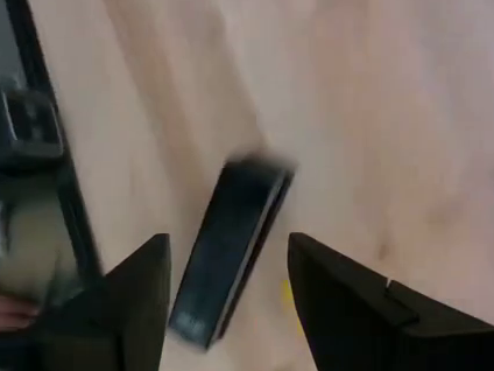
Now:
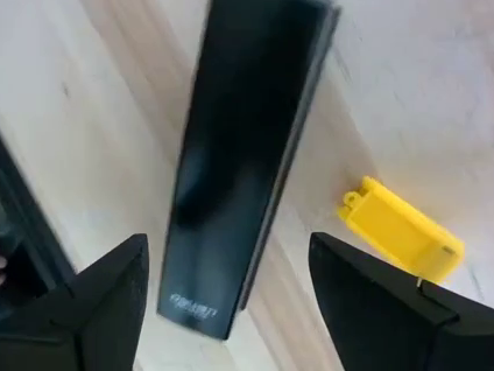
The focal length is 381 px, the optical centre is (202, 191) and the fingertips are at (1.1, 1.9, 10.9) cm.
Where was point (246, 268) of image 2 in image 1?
[225, 300]
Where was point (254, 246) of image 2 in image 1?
[232, 285]
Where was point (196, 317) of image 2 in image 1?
[191, 333]
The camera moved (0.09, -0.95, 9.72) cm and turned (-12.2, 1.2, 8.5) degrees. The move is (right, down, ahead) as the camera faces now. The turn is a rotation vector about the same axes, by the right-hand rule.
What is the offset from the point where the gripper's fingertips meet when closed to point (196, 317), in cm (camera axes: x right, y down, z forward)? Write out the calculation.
In image 1: (191, 333)
Lens distortion: small
Corrected for the turn = (191, 333) rotated by (12.2, -1.2, -8.5) degrees = (198, 247)
Shift in y = 247 - 317 = -70 px
Pixels from centre = 247 - 191 = 56 px
Depth = (focal length * move down - pixels from centre * move ahead) / shift = (381 * (-0.95) - 56 * 9.72) / (-70) = (-361.95 - 544.32) / (-70) = -906.27 / (-70) = 12.9 cm
Right of the camera = (x - centre x) * depth / focal length = (196 - 202) * 12.9 / 381 = -0.2 cm
Down from the camera = (y - centre y) * depth / focal length = (317 - 191) * 12.9 / 381 = 4.3 cm
From the fingertips = (right, down, depth) - fingertips = (-0.2, 4.3, 12.9) - (1.1, 1.9, 10.9) = (-1.3, 2.4, 2.0) cm
Between the fingers? no
